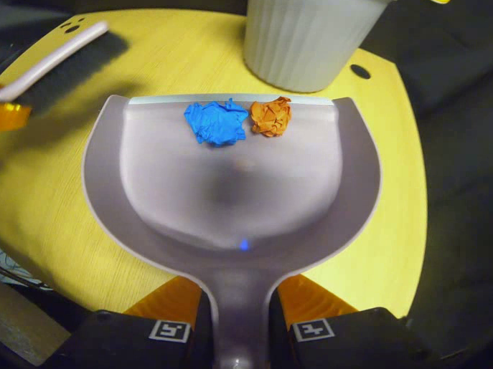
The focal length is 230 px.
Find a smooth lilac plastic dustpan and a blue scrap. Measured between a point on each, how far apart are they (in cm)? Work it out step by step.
Smooth lilac plastic dustpan: pixel (237, 212), depth ≈ 16.7 cm
Blue scrap: pixel (215, 119), depth ≈ 17.2 cm
Offset in the image plane ≈ 8.2 cm
Depth offset = 17.2 − 16.7 = 0.5 cm
Straight-line distance = √(offset in the image plane² + depth offset²) = √(8.2² + 0.5²) = 8.2 cm
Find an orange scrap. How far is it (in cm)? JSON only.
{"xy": [269, 114], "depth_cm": 17.3}
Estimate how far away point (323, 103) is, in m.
0.181
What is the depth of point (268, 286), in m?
0.106
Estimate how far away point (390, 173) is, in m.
0.264
